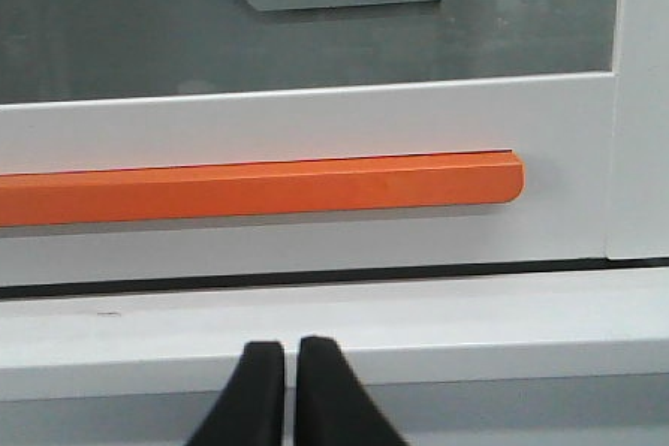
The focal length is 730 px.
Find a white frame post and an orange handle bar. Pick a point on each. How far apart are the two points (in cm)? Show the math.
White frame post: pixel (662, 68), depth ≈ 39.2 cm
Orange handle bar: pixel (171, 193), depth ≈ 38.8 cm
Offset across the image ≈ 26.7 cm
Depth offset = 39.2 - 38.8 = 0.4 cm
Distance = √(offset across the image² + depth offset²) = √(26.7² + 0.4²) = 26.7 cm
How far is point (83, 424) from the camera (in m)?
0.364
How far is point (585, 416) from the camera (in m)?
0.368
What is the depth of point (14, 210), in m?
0.389
